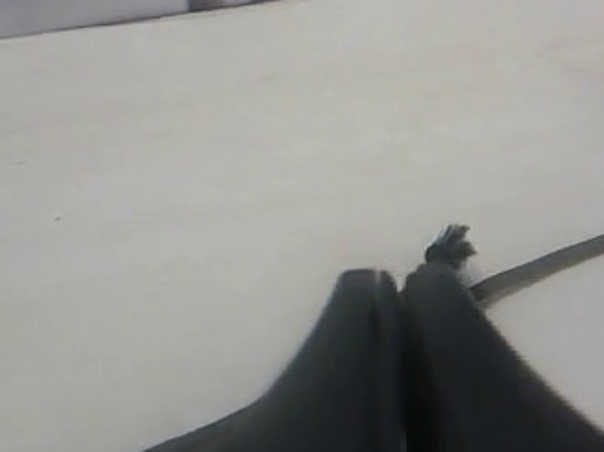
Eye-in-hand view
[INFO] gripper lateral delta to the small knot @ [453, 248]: 2.5 cm right.
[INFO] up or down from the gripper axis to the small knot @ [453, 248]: Down.
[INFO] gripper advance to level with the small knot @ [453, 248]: 26.2 cm.
